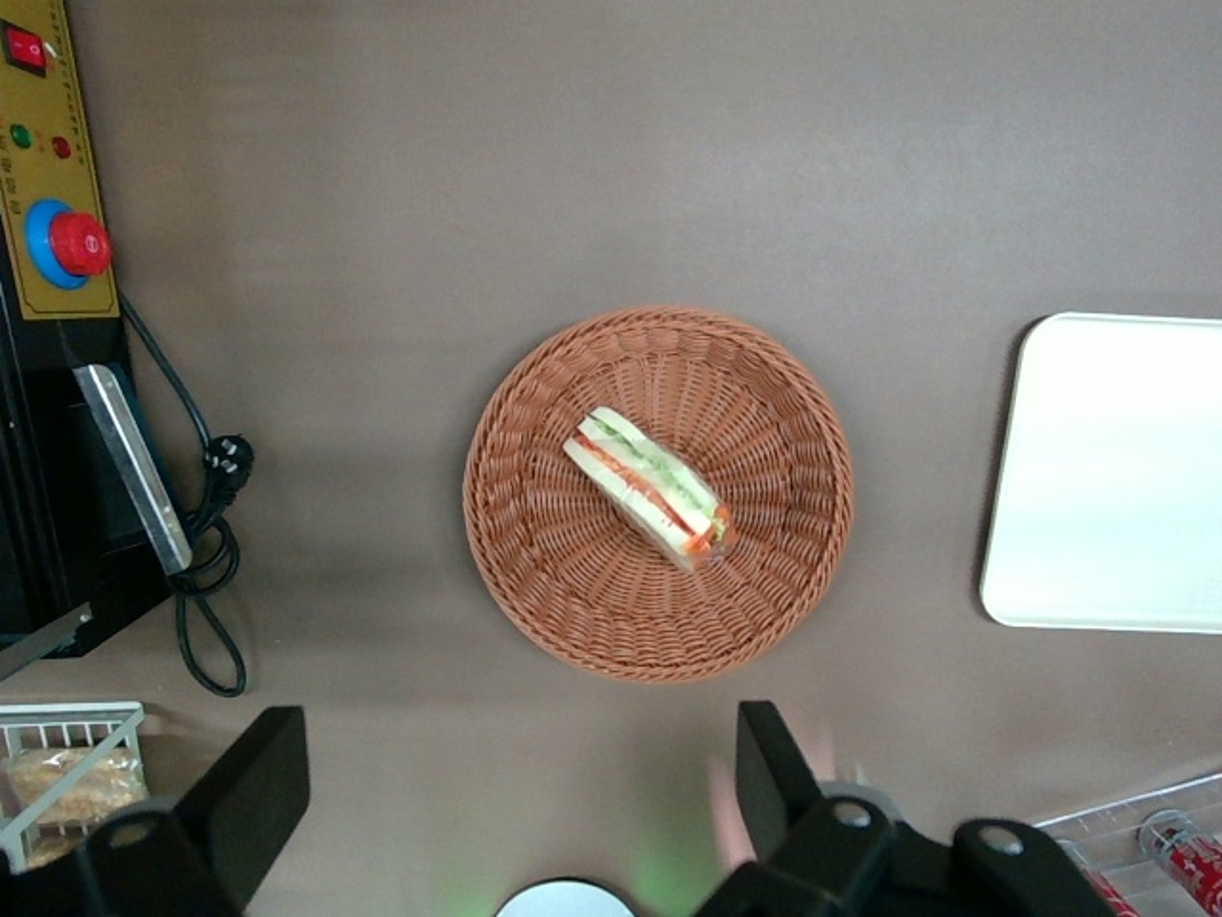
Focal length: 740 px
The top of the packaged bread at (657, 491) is 132 mm above the table.
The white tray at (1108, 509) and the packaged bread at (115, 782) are 885 mm apart.
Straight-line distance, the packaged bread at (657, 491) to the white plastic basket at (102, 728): 546 mm.
